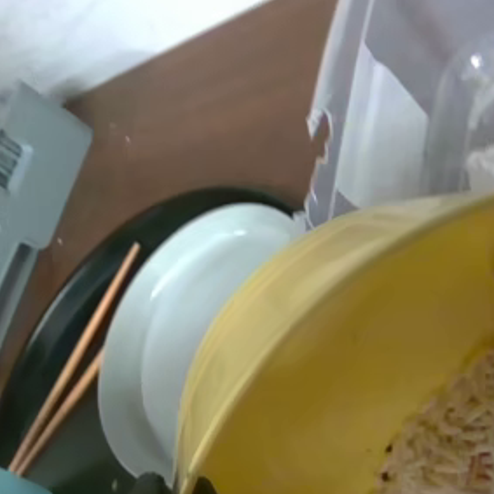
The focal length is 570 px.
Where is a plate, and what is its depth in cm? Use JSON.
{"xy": [203, 262], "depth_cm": 40.7}
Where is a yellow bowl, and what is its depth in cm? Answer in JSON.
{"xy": [365, 313], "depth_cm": 13.3}
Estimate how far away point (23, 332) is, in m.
0.589
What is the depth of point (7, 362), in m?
0.586
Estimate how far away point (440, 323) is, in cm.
13.7
